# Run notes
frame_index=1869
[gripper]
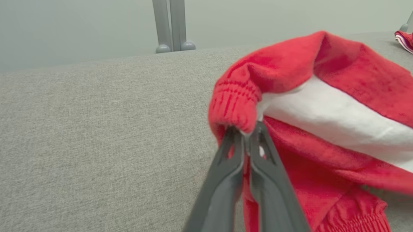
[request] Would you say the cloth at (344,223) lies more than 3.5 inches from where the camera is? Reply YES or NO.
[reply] YES
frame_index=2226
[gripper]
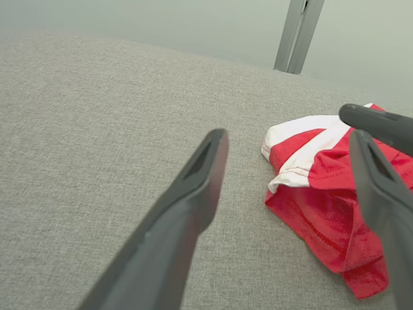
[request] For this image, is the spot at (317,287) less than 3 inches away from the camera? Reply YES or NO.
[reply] NO
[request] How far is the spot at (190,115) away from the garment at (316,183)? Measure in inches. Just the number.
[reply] 6.7
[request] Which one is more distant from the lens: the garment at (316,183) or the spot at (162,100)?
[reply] spot at (162,100)
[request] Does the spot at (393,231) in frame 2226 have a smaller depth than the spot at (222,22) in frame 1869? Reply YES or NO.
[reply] YES
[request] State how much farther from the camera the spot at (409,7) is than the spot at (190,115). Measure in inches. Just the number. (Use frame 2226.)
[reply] 11.6
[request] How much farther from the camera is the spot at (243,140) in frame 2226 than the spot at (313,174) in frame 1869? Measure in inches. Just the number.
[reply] 6.0
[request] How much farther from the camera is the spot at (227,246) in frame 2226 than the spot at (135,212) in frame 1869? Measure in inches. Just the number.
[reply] 1.5
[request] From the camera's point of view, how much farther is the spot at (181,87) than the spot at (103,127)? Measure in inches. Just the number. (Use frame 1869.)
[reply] 2.1
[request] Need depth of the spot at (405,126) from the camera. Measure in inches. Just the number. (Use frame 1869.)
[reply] 5.8
